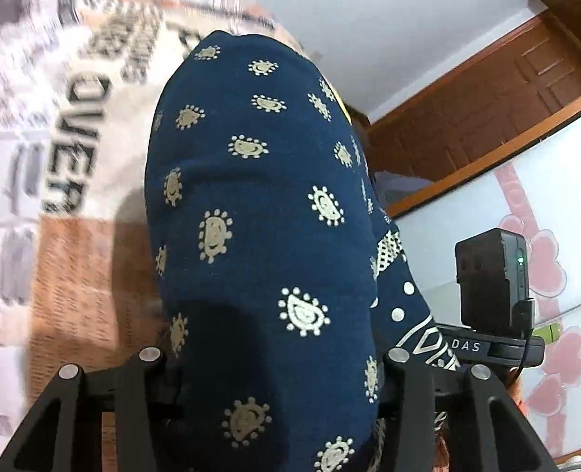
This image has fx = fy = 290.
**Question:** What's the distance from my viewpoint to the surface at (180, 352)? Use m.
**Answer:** about 0.071 m

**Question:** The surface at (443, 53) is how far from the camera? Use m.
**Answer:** about 1.621 m

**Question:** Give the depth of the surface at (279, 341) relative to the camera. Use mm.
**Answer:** about 65 mm

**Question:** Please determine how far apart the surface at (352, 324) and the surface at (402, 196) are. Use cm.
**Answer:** about 148.8 cm

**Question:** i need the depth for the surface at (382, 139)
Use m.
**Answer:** about 2.111 m

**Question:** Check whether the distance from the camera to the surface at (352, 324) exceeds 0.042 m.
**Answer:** yes

